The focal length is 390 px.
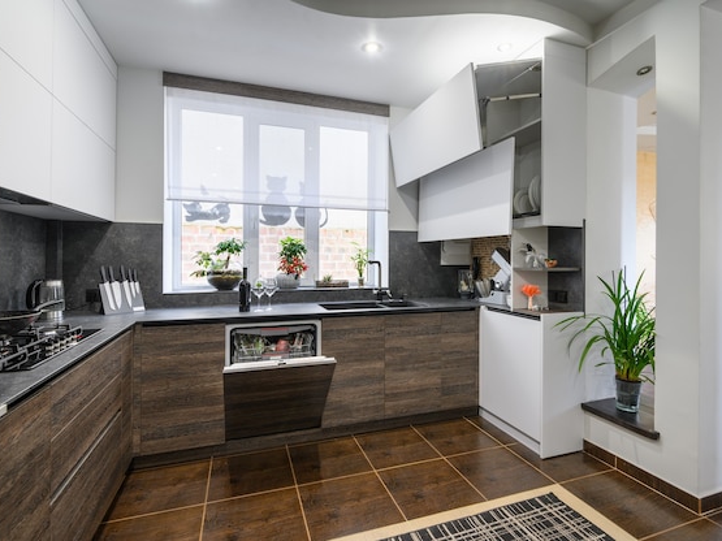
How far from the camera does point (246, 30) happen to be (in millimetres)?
2444

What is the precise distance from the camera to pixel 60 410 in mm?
1363

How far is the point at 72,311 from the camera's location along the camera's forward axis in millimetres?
2755

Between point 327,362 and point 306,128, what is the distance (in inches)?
81.4

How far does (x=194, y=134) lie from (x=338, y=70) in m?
1.23

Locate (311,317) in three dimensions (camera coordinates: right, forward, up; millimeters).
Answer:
(-324, 2626, -314)

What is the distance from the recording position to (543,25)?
2.28 meters

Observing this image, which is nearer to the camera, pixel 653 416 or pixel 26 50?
pixel 26 50

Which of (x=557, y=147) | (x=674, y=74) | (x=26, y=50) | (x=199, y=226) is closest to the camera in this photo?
(x=26, y=50)

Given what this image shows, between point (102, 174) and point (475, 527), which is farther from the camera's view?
point (102, 174)

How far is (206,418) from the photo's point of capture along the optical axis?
96.6 inches

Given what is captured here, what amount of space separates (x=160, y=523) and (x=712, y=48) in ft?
11.4

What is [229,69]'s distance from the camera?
297 cm

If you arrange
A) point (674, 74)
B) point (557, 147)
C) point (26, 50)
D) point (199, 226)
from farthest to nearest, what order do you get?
point (199, 226) > point (557, 147) > point (674, 74) > point (26, 50)

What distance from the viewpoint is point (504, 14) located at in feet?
7.24

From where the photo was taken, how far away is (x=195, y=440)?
244 cm

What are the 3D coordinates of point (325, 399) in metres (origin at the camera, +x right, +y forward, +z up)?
(-0.23, 2.62, -0.86)

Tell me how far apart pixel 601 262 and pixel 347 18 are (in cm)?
216

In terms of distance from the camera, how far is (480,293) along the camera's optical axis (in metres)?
3.53

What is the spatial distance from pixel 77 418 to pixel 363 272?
2.41 meters

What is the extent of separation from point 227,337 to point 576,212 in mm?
2369

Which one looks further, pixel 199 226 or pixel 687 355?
pixel 199 226

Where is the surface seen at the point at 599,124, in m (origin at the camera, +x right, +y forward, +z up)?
(1.56, 2.52, 0.96)
